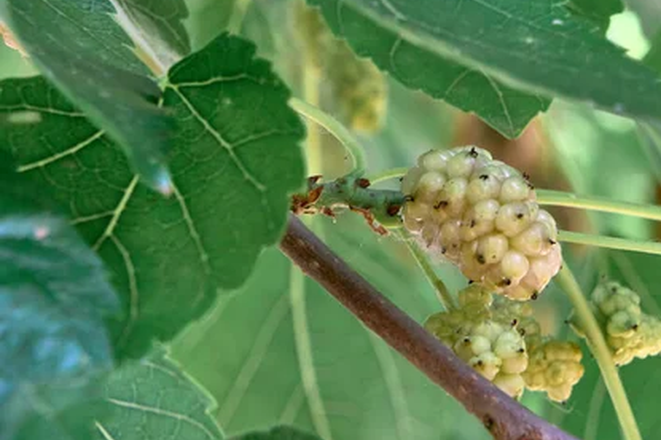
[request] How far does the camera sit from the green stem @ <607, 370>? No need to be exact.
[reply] approx. 19 cm
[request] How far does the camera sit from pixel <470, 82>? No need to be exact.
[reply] approx. 19 cm
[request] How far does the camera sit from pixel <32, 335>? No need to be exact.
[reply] approx. 14 cm
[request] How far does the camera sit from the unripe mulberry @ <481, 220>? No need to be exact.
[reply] approx. 17 cm
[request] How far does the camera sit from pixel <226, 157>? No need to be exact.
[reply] approx. 15 cm
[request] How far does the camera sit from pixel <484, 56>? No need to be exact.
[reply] approx. 14 cm
